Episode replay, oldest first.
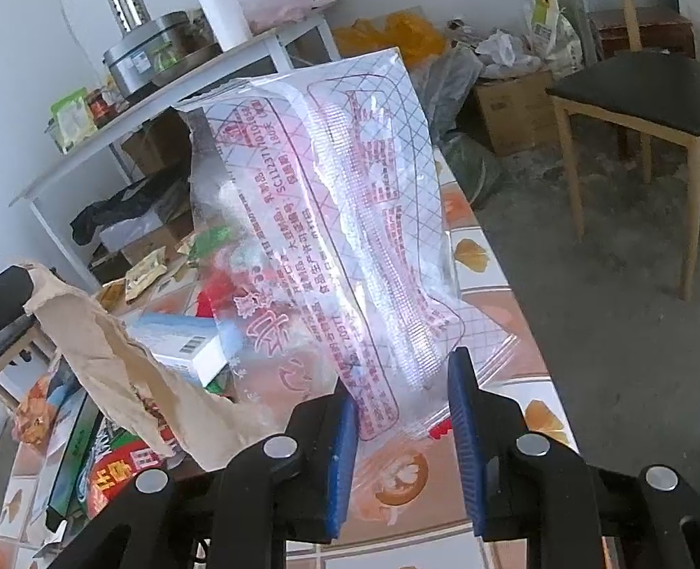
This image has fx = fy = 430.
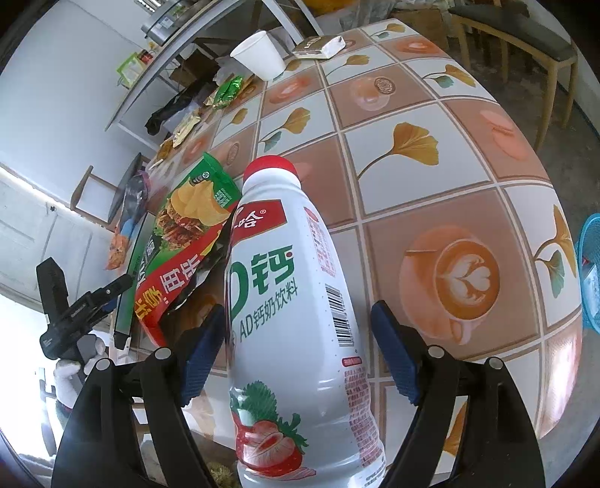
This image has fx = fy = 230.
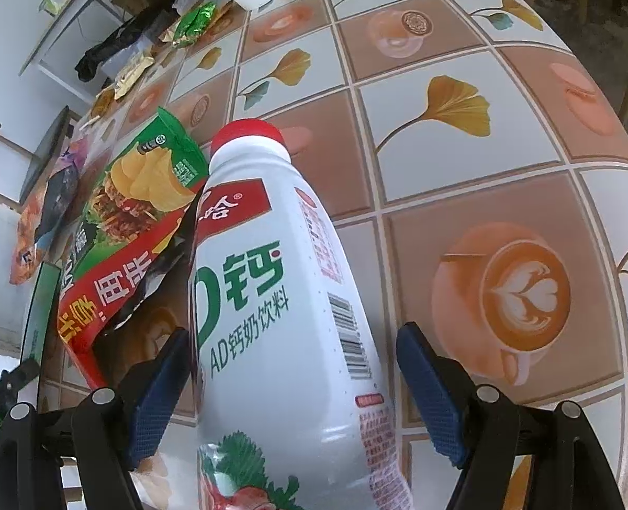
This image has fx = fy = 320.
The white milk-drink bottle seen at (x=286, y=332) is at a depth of eight centimetres.
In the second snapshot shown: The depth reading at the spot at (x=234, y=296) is ten centimetres.
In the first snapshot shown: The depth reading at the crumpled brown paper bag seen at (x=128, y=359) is fifteen centimetres.
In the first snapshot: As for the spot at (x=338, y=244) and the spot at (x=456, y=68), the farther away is the spot at (x=456, y=68).
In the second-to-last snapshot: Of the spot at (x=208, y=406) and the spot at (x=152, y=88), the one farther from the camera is the spot at (x=152, y=88).
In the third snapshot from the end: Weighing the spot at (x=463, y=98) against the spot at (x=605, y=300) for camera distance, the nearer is the spot at (x=605, y=300).
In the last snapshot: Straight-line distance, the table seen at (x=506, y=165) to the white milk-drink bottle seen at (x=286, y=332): twelve centimetres.
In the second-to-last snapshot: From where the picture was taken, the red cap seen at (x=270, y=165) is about fourteen centimetres away.
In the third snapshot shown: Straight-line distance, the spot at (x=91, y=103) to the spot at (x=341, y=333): one hundred fifty-nine centimetres.
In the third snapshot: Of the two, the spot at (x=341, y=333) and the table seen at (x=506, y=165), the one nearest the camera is the spot at (x=341, y=333).
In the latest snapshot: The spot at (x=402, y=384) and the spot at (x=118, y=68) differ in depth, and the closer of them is the spot at (x=402, y=384).
